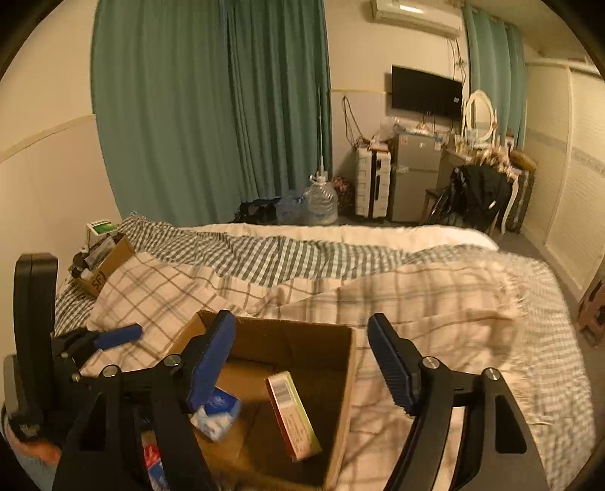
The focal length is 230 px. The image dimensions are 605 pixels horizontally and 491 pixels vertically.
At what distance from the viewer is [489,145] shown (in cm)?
155.5

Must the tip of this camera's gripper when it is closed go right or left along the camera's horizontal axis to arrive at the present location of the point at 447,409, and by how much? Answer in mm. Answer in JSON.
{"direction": "right", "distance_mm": 45}

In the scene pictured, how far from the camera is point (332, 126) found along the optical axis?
76.45 inches

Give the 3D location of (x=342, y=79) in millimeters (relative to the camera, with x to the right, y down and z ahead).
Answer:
(363, -1573, 1664)

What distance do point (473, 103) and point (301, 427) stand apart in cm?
262.7

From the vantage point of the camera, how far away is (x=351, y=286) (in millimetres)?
388

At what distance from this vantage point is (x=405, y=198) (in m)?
1.810

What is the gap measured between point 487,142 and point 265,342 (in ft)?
8.421

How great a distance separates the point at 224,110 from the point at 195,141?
60.1cm

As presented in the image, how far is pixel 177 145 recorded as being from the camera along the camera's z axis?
1.186 meters

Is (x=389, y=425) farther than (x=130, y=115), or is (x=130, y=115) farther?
(x=130, y=115)

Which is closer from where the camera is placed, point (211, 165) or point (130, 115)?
point (130, 115)

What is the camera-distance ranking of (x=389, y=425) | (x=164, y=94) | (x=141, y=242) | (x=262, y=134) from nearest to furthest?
(x=389, y=425) → (x=141, y=242) → (x=164, y=94) → (x=262, y=134)

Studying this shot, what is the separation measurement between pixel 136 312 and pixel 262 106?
2176mm

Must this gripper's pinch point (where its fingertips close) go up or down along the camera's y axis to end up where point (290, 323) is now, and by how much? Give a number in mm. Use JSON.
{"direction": "down", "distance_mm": 46}

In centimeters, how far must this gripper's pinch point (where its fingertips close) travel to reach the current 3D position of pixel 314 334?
14.7

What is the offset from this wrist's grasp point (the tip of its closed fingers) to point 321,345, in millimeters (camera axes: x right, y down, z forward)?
(23, 76, 141)

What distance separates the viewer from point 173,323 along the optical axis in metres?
0.346

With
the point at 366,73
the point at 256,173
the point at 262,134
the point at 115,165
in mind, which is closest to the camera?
the point at 115,165

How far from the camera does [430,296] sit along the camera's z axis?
32.2 cm

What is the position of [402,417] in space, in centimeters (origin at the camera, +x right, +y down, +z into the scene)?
(11.6, 19.0, 20.3)

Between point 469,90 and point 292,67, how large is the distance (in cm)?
173.8

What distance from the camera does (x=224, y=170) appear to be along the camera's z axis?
1878mm

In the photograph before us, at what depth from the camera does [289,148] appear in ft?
6.981

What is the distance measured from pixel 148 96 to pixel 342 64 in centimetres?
165.1

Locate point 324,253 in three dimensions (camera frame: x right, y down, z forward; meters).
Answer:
(0.051, 0.000, 0.542)

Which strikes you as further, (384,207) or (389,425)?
(384,207)
